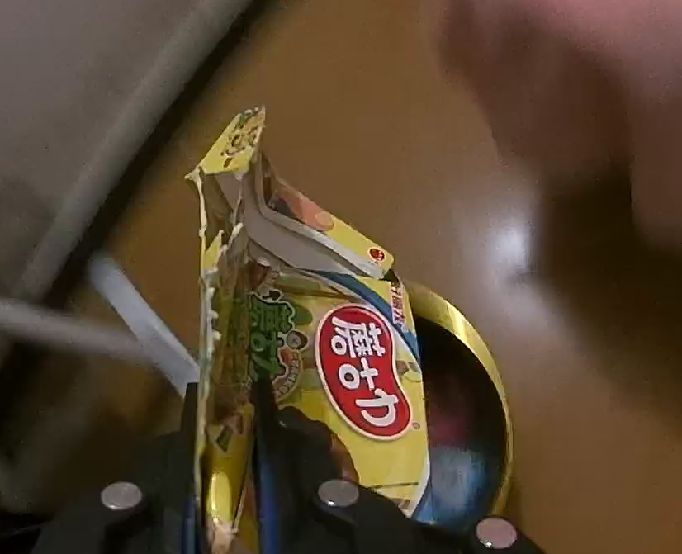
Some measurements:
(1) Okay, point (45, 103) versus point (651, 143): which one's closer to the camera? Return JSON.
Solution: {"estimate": "point (651, 143)"}
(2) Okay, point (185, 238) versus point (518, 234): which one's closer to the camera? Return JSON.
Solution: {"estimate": "point (518, 234)"}
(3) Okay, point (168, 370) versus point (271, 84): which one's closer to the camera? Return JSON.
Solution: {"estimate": "point (168, 370)"}
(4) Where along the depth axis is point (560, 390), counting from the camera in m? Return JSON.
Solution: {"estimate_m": 0.559}
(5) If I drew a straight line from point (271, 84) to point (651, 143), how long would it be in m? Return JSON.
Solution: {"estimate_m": 0.768}
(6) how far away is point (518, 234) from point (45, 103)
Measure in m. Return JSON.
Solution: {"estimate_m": 0.739}
